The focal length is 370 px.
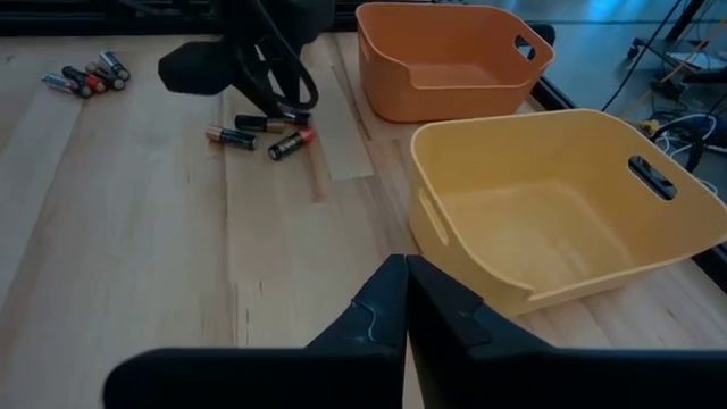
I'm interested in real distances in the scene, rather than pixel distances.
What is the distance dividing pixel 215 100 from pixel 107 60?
0.132 m

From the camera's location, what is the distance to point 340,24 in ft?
1.785

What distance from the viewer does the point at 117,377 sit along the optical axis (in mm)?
36

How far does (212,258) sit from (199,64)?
0.474 feet

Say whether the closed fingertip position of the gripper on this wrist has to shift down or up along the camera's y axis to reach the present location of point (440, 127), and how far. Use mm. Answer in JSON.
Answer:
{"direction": "up", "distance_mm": 79}

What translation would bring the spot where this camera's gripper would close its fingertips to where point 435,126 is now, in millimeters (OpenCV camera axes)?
(42, -79, 166)

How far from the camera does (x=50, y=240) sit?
26.8cm

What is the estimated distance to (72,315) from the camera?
0.234m

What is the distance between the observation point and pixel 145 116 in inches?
14.67

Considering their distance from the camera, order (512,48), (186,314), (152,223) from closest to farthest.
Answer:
(186,314) → (152,223) → (512,48)

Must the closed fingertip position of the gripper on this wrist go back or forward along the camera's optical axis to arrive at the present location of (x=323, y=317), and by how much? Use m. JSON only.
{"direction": "forward", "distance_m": 0.143}

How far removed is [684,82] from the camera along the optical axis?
2281 millimetres

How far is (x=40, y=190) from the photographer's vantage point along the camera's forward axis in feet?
0.973

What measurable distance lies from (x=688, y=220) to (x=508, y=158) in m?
0.135

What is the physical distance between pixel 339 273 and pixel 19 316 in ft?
0.668

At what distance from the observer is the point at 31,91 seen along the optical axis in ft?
1.243

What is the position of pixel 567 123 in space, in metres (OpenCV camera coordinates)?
(0.175, -0.073, 0.319)

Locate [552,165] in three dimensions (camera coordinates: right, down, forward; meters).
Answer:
(0.177, -0.040, 0.348)

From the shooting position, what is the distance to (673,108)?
2192 millimetres

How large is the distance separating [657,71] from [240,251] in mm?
3145

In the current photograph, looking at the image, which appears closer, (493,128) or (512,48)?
(493,128)

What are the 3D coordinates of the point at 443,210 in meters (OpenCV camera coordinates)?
(0.047, 0.002, 0.223)

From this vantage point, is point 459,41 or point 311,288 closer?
point 311,288

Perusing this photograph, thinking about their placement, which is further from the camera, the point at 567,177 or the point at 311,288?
the point at 567,177

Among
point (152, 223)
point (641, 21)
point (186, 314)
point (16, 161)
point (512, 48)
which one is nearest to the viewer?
point (186, 314)

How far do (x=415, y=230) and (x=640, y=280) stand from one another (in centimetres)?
19.2

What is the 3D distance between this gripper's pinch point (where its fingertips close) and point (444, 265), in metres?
0.145
